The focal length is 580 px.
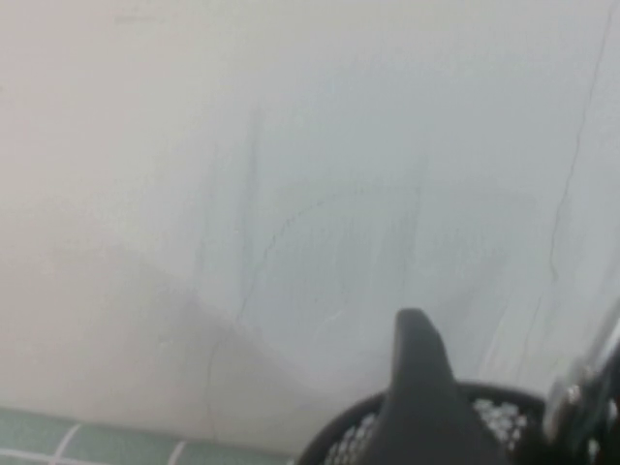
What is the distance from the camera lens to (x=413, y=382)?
8.6cm

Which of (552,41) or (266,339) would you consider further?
(266,339)

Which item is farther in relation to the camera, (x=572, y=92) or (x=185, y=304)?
(x=185, y=304)

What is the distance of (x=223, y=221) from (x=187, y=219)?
0.050 ft

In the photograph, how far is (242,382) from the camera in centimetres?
26.9

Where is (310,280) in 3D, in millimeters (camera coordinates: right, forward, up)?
(4, 243, -17)

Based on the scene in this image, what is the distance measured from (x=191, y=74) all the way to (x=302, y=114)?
4.5 centimetres

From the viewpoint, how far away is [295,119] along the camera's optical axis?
22.0 centimetres

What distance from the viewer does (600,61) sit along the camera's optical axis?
0.200 m

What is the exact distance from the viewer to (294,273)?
9.56 inches

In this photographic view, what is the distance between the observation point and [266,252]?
0.792 ft

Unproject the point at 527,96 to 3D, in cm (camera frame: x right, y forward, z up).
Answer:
(7.9, 20.5, 5.0)

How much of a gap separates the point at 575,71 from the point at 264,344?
0.163 meters

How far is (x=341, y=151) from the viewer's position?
22.2cm

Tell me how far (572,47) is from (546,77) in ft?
0.039

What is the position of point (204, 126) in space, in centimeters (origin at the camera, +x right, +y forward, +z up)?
(-3.8, 22.7, 4.4)

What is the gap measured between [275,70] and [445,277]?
104 mm

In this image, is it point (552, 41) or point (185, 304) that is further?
point (185, 304)

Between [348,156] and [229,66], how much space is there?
5.6 cm

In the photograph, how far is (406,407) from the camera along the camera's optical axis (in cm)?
7.9

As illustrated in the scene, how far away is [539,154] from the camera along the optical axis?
21.2 cm
